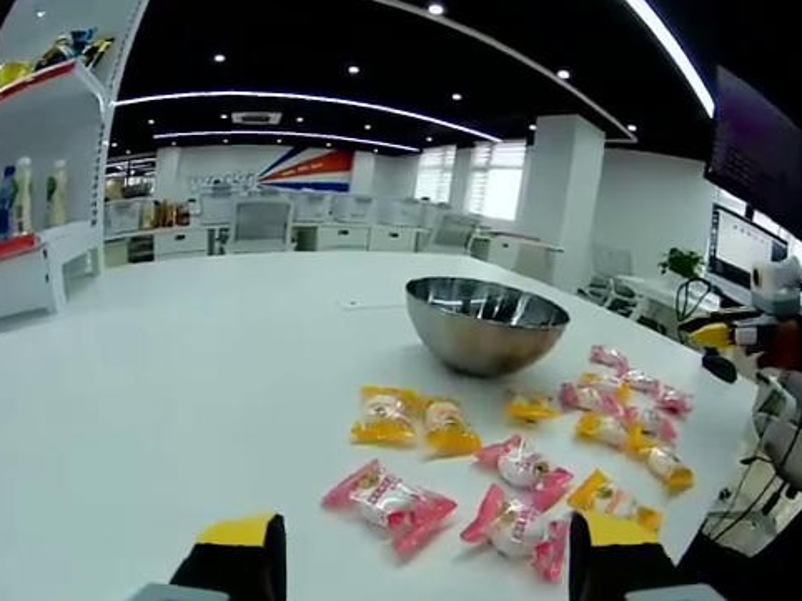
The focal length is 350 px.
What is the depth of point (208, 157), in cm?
537.6
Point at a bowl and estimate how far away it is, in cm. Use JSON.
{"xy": [490, 328], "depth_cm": 32.9}
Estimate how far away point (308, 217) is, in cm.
223.7
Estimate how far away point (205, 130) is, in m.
4.573
